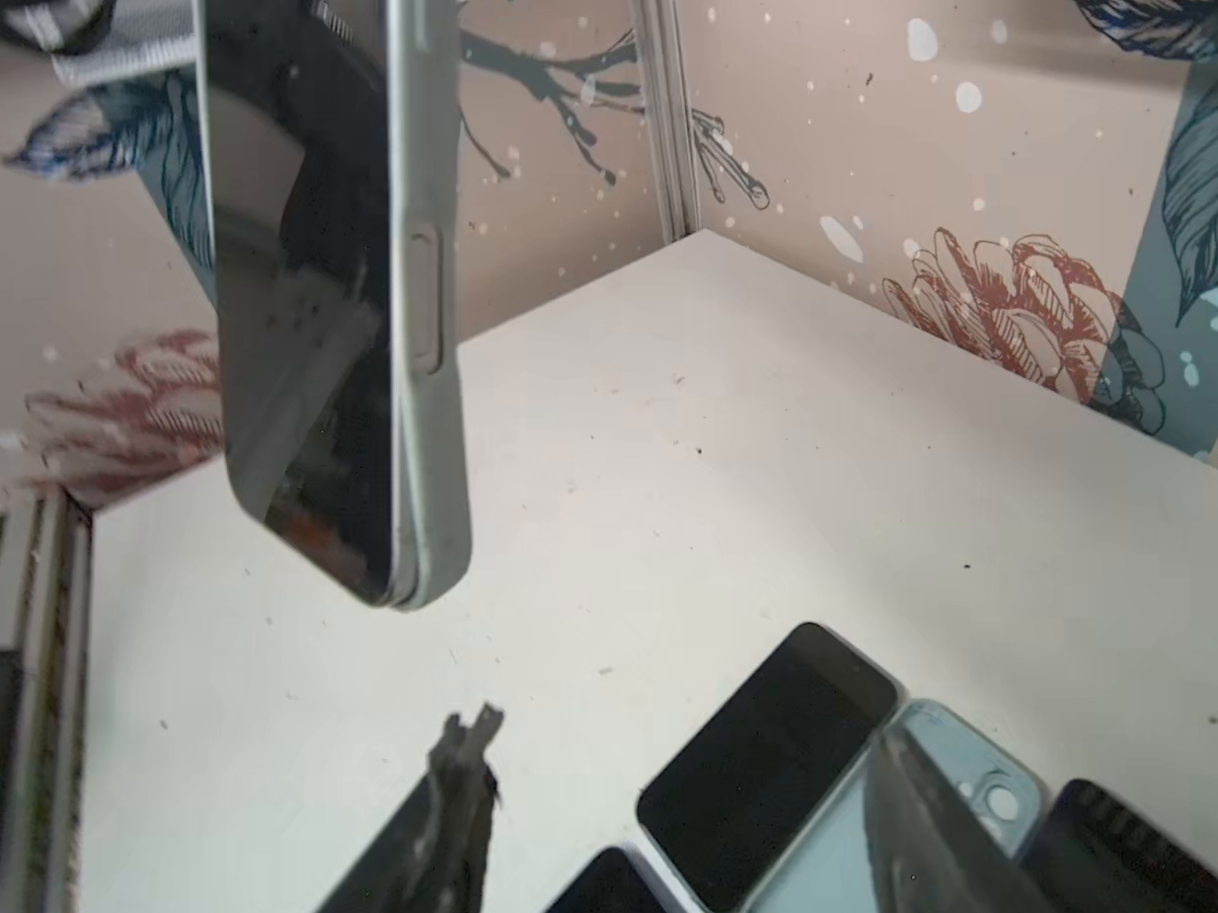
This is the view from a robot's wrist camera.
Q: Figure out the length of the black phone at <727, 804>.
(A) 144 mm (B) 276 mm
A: (A) 144 mm
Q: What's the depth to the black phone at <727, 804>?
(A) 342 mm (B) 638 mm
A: (A) 342 mm
